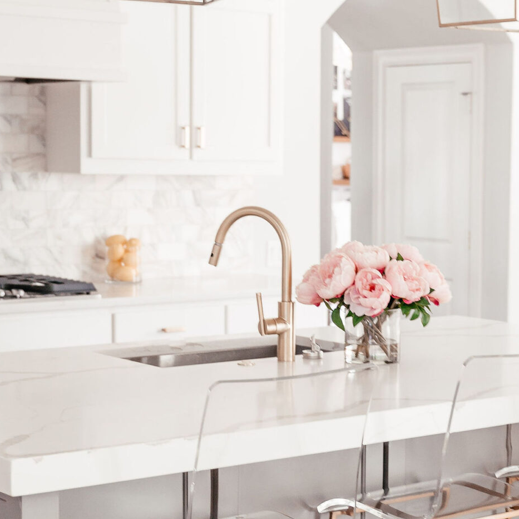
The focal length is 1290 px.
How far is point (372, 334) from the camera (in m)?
3.29
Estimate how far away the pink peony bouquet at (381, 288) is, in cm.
316.2
